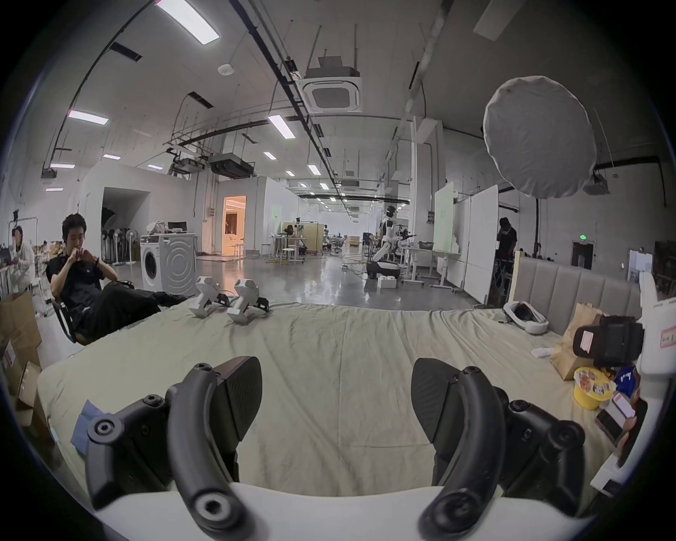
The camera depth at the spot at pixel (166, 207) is 4.61 m.
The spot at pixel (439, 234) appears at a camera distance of 3.90 m.
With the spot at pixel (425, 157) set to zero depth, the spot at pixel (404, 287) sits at -1.46 m.
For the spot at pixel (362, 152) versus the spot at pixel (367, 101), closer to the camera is the spot at pixel (367, 101).
